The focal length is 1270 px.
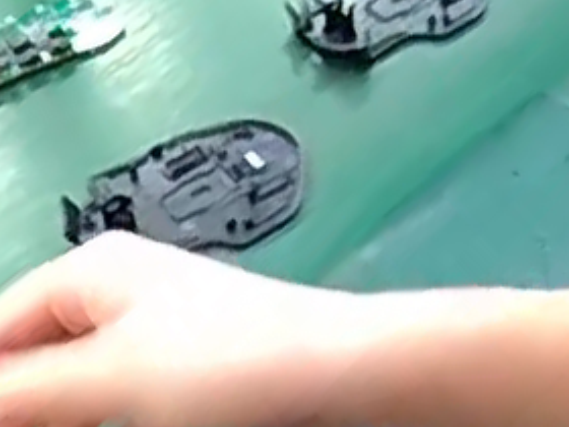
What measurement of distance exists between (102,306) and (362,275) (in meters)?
0.214

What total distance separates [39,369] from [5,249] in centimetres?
21.0

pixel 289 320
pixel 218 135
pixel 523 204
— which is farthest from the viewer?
pixel 218 135

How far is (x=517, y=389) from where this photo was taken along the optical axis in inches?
13.65

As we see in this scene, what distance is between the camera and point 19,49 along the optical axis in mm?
662

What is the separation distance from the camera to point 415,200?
1.843 ft

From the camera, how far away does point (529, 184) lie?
0.548m

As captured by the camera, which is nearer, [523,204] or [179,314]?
[179,314]

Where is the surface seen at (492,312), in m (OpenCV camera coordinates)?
(0.057, 0.027, 0.346)

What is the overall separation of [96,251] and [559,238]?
0.237m

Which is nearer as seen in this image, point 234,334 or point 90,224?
point 234,334

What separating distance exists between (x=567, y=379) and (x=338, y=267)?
0.776 ft

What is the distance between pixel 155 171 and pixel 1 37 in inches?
5.18

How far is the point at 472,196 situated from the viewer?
554 millimetres

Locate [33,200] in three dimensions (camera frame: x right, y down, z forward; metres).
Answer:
(-0.116, -0.006, 0.591)

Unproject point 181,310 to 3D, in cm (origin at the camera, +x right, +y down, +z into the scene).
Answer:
(-3.0, 2.8, 37.0)

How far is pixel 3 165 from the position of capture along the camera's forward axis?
0.619 meters

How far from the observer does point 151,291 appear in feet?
1.228

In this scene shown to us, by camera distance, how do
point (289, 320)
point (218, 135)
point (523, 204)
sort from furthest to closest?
point (218, 135)
point (523, 204)
point (289, 320)

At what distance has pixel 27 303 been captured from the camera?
38.5 cm

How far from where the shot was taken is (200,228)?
581mm

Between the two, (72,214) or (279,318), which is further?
(72,214)

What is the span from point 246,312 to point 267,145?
0.251 m
